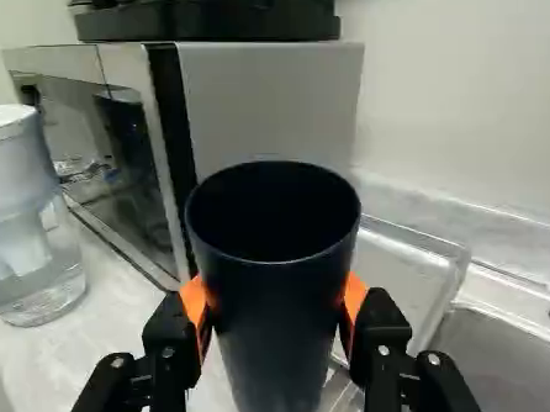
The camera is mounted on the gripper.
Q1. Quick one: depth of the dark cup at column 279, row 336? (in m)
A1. around 0.120 meters

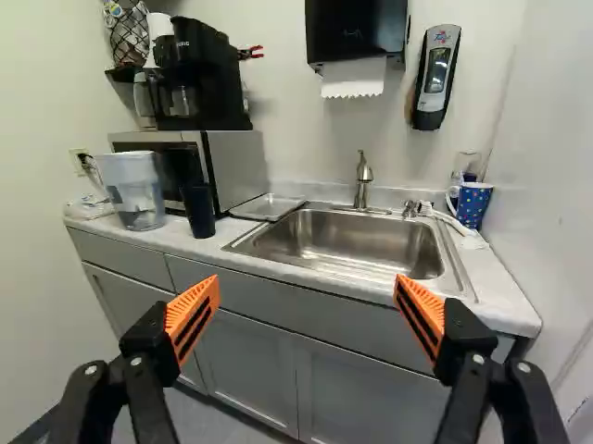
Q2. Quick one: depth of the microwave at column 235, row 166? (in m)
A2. around 0.880 meters

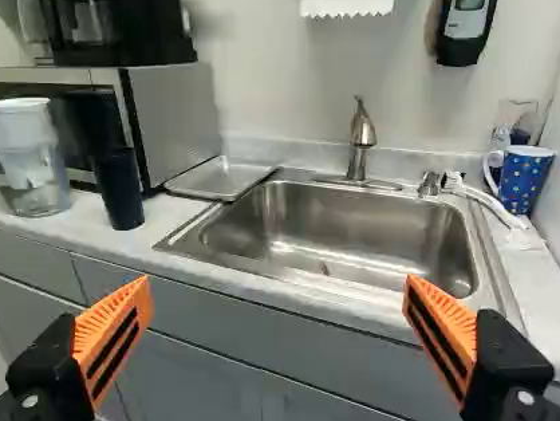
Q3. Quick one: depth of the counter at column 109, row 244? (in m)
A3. around 0.638 meters

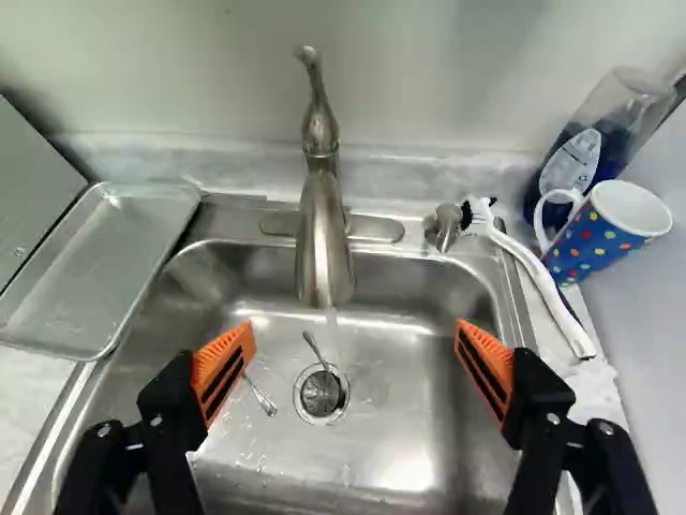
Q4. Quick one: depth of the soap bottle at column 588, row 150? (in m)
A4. around 0.311 meters

